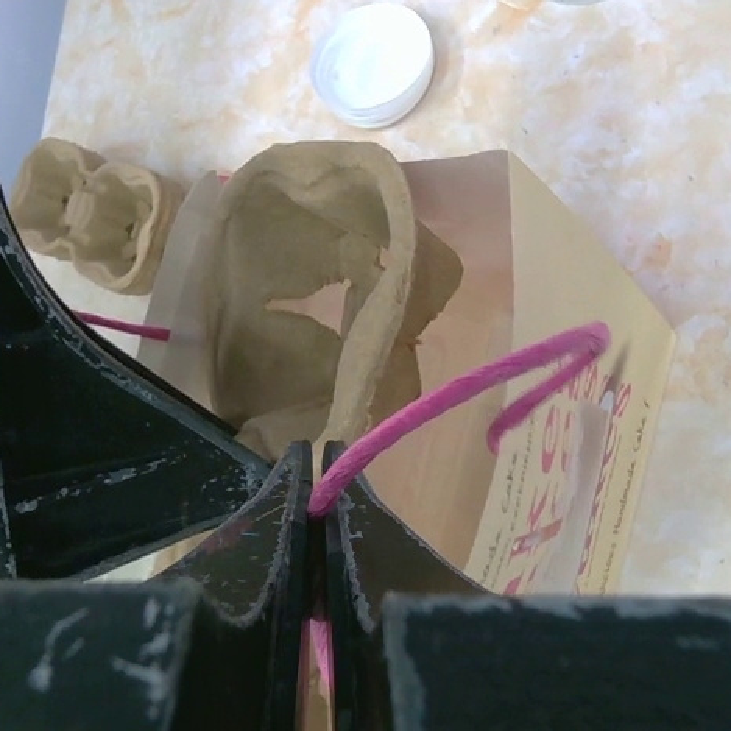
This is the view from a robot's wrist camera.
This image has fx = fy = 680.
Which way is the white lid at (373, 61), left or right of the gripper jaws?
Right.
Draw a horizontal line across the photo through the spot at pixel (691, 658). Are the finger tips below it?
No.
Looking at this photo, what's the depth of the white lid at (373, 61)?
The depth is 50.5 cm.
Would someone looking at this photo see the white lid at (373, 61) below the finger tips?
No.
